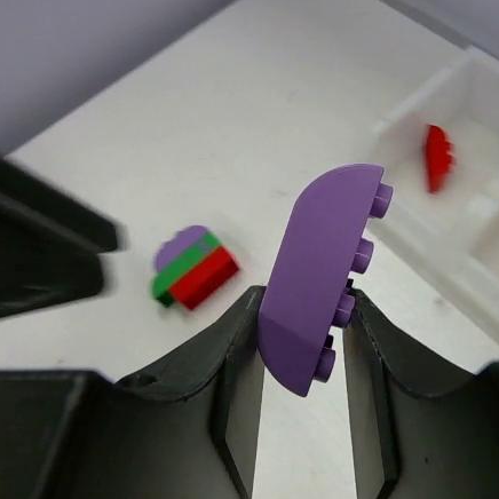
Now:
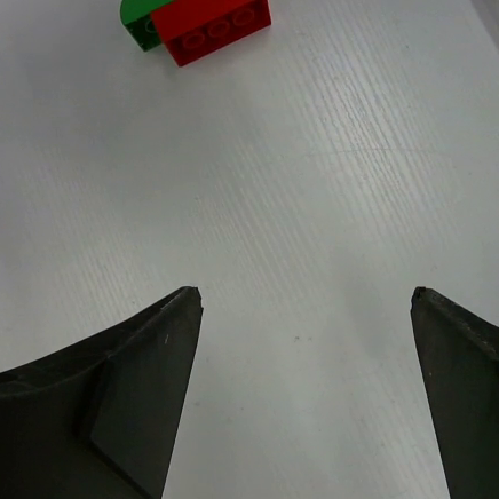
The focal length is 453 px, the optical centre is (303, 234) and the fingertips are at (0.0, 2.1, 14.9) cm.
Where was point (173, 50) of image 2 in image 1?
[185, 303]
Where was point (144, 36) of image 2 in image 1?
[166, 301]
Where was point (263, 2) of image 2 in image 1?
[232, 261]
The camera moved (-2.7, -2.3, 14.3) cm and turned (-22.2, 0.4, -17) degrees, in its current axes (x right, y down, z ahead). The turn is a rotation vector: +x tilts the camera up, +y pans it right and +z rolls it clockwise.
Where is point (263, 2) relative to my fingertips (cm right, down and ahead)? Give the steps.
In image 1: (232, 261)
Lens distortion: small
With the camera's turn undone = (232, 261) rotated by (22.2, -0.4, 17) degrees = (246, 58)
Disparity in y = 58 - 2 = 56 px
Pixels from centre = 58 - 234 = -176 px
Depth = (focal length * move down - pixels from centre * move ahead) / disparity = (453 * (-2.3) - (-176) * 14.3) / 56 = (-1041.9 - (-2516.8)) / 56 = 1474.9 / 56 = 26.3 cm
Right of the camera = (x - centre x) * depth / focal length = (263 - 303) * 26.3 / 453 = -2.3 cm
Down from the camera = (y - centre y) * depth / focal length = (2 - 234) * 26.3 / 453 = -13.5 cm
Offset = (right, down, depth) - fingertips = (-2.3, -13.5, 26.3) - (0.0, 2.1, 14.9) = (-2.3, -15.6, 11.4) cm
Between the fingers? no
